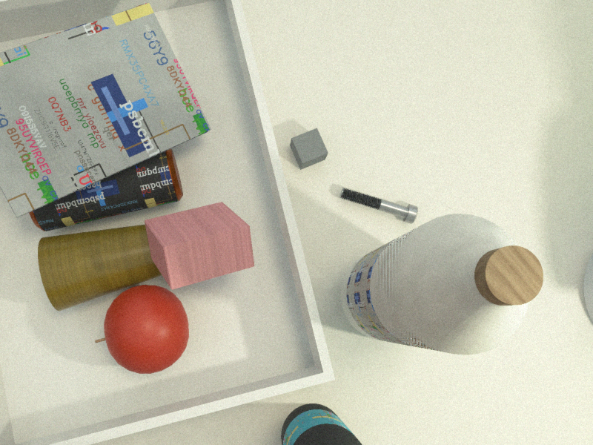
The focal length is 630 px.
Could you check if the cube @ 308,148 is closer to the camera than 100 centimetres?
A: No
B: Yes
B
I'm wondering how far the bolt @ 382,205 is from the surface at 47,314.
A: 33.7 centimetres
B: 18.3 centimetres
A
Does the gap between the lens and the can @ 116,194 exceed 80 centimetres?
A: Yes
B: No
B
I want to know how far the box @ 199,244 is from the camera.
A: 70.5 centimetres
B: 49.4 centimetres
B
Depth to the surface at 246,213, please.
A: 62.3 centimetres
B: 101.2 centimetres
A
